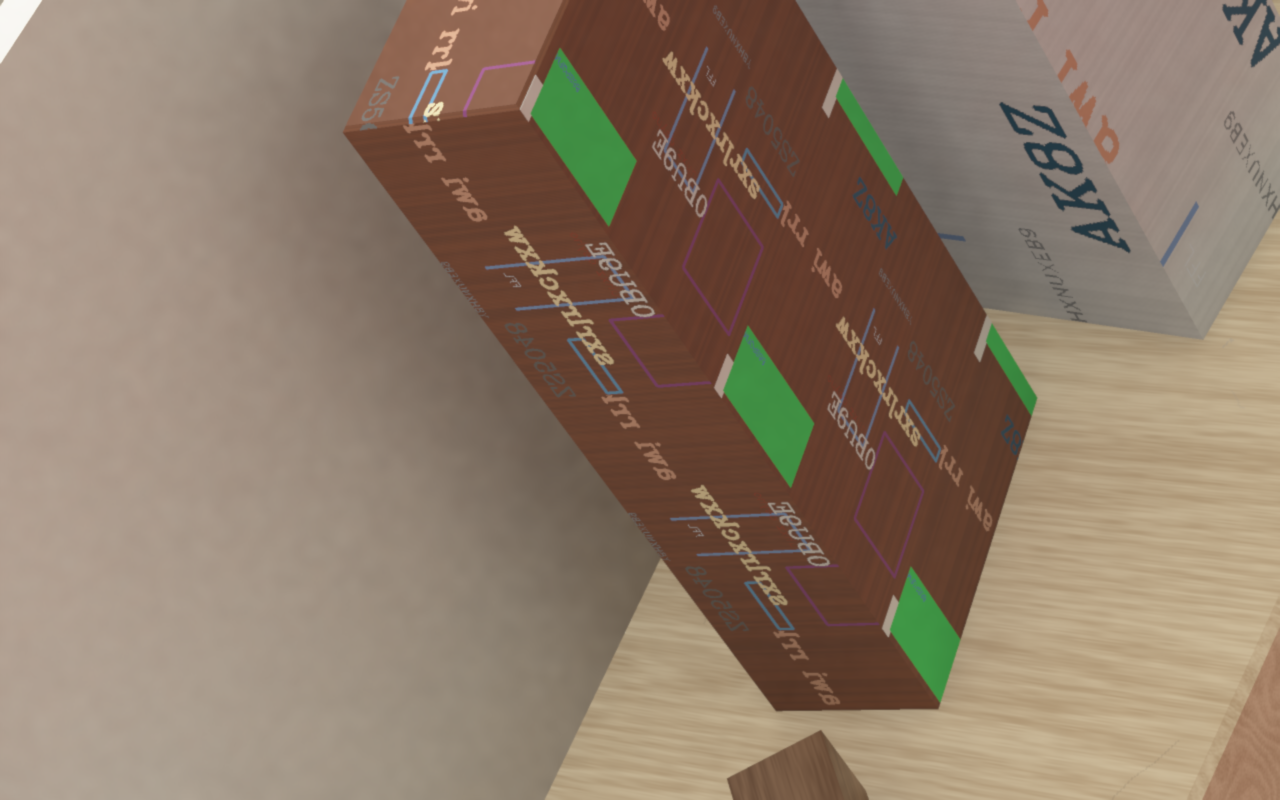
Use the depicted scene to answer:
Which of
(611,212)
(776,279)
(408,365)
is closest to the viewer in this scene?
(611,212)

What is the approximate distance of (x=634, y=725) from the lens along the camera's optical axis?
773 mm

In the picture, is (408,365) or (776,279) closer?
(776,279)

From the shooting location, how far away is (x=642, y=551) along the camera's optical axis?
31.46 inches

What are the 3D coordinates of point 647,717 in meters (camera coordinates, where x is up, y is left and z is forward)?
(-0.070, -0.002, 0.773)

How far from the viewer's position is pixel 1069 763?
0.708m

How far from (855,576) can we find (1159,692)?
0.216 ft

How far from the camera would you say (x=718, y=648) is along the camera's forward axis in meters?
0.777

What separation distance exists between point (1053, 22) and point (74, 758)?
0.243 meters

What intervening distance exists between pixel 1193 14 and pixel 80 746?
0.281 m

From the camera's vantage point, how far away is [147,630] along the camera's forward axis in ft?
2.205

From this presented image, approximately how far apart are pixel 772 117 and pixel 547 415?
109mm

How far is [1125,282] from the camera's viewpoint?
76.5cm

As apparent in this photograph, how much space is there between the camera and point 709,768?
754 millimetres

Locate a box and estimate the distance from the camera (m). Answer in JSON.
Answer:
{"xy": [720, 314], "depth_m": 0.670}

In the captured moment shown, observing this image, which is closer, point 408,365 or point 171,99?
point 171,99

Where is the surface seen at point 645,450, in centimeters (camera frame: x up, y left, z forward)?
(-1.0, -0.1, 69.1)

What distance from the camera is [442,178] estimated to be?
0.642 m
